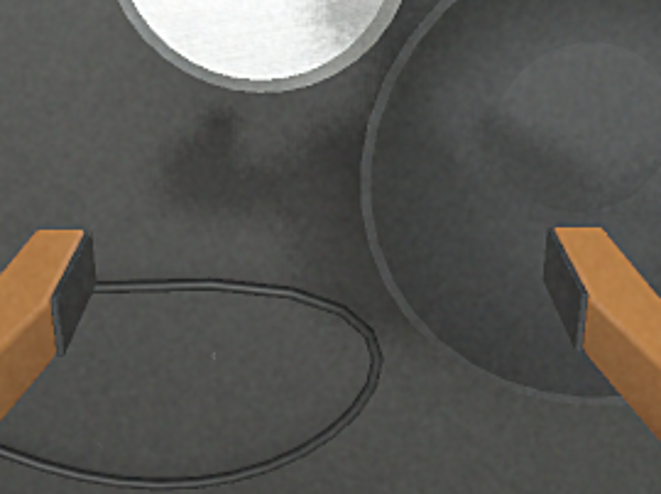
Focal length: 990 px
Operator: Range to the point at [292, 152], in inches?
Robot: 13.7 inches.
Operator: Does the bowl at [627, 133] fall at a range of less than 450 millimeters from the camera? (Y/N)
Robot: Y.
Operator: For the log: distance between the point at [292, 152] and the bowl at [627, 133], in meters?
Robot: 0.117 meters.
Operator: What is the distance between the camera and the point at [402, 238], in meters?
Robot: 0.323 meters.
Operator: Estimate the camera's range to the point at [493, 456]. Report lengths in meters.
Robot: 0.401 meters.
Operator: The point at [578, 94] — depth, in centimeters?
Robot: 33.4 centimeters.
